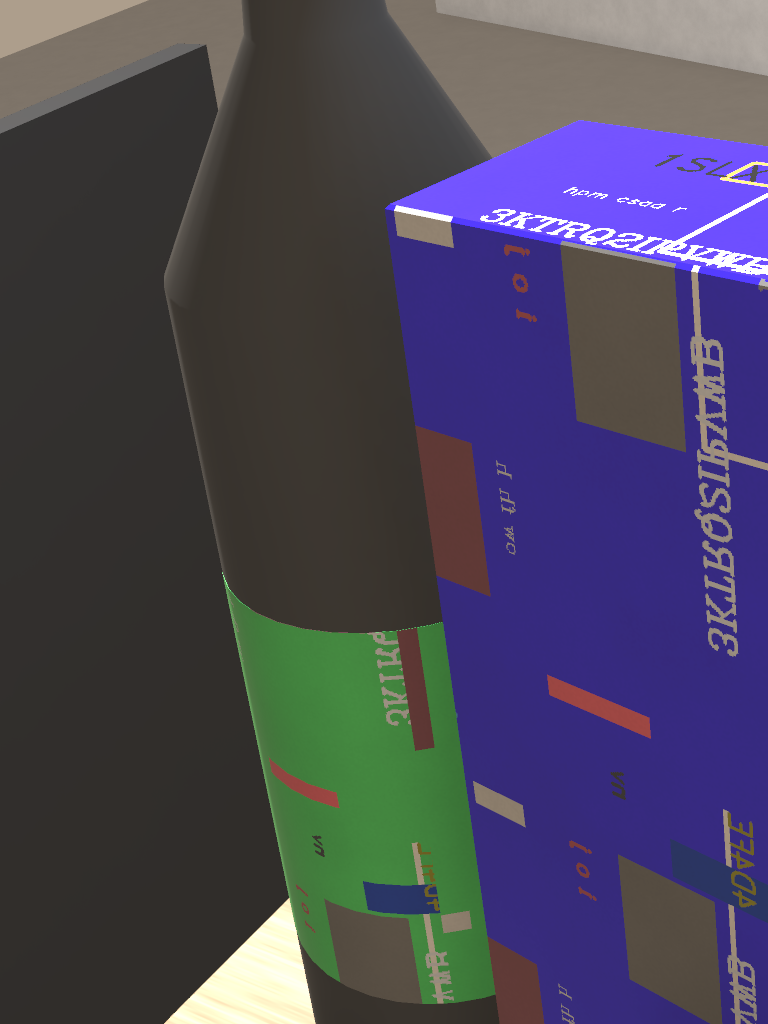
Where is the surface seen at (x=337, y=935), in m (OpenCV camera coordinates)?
(-0.012, 0.111, 0.471)

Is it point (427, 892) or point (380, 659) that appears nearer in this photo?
point (380, 659)

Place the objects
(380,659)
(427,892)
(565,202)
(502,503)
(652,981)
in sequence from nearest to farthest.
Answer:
1. (565,202)
2. (502,503)
3. (652,981)
4. (380,659)
5. (427,892)

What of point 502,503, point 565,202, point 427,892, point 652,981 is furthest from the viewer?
point 427,892

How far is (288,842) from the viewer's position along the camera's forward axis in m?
0.471

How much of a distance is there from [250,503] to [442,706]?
0.220 ft

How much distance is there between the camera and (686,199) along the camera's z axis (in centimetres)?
31.7

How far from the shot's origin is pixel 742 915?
0.349 meters

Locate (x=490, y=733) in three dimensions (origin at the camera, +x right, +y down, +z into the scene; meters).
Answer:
(0.023, 0.048, 0.385)

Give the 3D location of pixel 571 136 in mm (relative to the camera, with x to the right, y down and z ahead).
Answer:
(38, -75, 359)

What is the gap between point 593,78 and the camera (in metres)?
4.787

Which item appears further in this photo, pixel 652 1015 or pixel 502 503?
pixel 652 1015

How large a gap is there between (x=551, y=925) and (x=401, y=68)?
0.191 metres

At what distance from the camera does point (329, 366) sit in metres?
0.384

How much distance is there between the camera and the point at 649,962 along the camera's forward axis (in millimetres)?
378

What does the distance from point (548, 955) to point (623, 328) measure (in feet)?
0.542

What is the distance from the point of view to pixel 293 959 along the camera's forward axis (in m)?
0.550

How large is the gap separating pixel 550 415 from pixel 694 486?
0.108 ft

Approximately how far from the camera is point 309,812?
45.3 cm

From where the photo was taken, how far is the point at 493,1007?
0.471 metres

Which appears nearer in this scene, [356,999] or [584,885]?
[584,885]

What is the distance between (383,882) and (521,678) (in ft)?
0.348

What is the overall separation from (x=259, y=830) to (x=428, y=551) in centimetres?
72.8
